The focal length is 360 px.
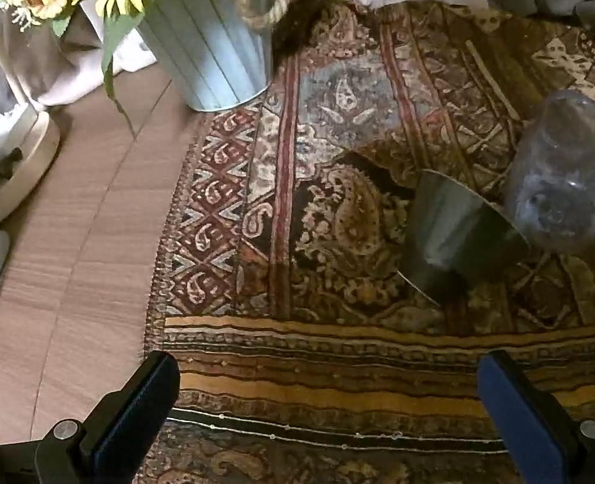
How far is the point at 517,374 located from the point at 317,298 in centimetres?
13.1

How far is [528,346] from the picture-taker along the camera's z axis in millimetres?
164

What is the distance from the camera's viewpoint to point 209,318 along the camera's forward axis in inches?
8.21

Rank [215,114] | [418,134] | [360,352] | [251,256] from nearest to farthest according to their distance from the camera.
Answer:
[360,352]
[251,256]
[418,134]
[215,114]

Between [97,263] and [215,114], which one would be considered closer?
[97,263]

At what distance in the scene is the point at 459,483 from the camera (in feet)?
0.448

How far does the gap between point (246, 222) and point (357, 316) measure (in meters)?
0.097

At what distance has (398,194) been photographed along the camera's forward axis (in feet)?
0.756

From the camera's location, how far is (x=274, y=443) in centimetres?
16.6

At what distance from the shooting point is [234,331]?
202mm

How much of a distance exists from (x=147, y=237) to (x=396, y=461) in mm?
218

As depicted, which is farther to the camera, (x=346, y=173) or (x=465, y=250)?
(x=346, y=173)

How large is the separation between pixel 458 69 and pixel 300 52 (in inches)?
6.38

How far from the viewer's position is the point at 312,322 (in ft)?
0.645

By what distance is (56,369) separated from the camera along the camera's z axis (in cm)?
21.0

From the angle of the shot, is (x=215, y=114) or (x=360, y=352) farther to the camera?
(x=215, y=114)

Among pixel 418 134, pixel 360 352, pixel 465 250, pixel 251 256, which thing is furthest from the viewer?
pixel 418 134

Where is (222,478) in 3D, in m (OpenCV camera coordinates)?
(-0.042, 0.124, 0.159)

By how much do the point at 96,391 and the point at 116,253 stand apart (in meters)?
0.103

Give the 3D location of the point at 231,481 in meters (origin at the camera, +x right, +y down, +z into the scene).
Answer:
(-0.037, 0.124, 0.157)

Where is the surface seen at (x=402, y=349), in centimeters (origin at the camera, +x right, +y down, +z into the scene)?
(5.5, 5.7, 17.9)

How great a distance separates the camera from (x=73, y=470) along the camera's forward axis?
2.09 inches

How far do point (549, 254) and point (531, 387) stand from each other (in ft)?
0.498
